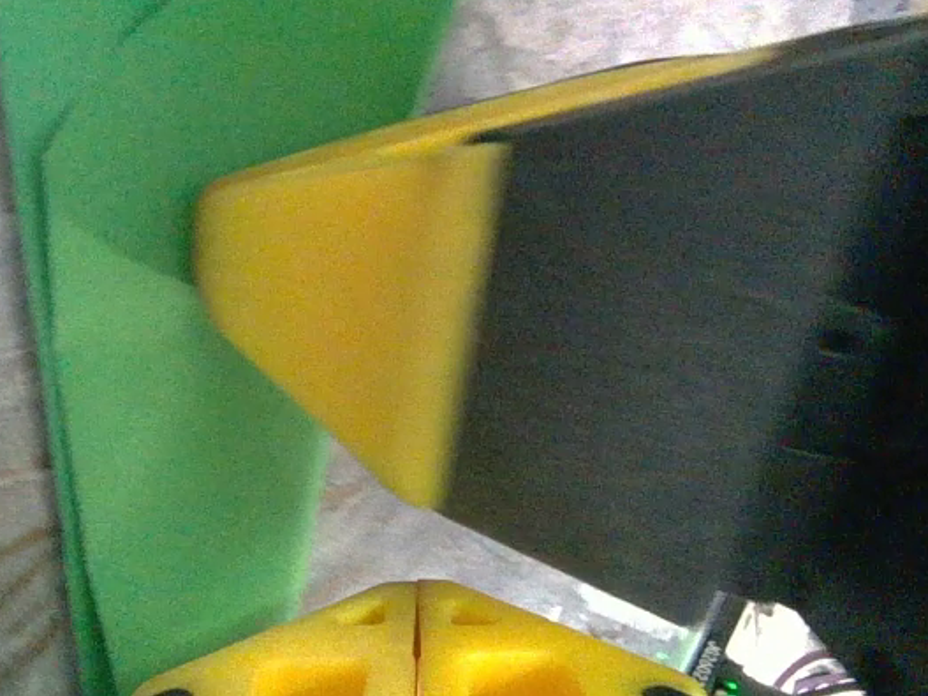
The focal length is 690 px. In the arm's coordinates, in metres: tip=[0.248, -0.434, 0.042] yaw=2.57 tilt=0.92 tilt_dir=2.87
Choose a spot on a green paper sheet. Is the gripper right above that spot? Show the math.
Green paper sheet: pixel (171, 62)
Spot straight below the gripper: (295, 564)
Error right in the picture ≈ -0.018 m
Error up in the picture ≈ 0.070 m
Picture right, in the arm's axes = (cos(yaw), sin(yaw)) = (cos(2.57), sin(2.57)) = (-0.841, 0.541)
Picture up, in the arm's axes = (-sin(yaw), cos(yaw)) = (-0.541, -0.841)
Move = error right * picture right + error up * picture up = -0.018 * (-0.841, 0.541) + 0.070 * (-0.541, -0.841) = (-0.023, -0.069) m
New position = tip + move = (0.248, -0.434) + (-0.023, -0.069) = (0.225, -0.503) m
Length of the move = sqrt((-0.023)^2 + (-0.069)^2) = 0.073 m
Lined up (within 0.02 m)? 0.073 >= 0.02, so no
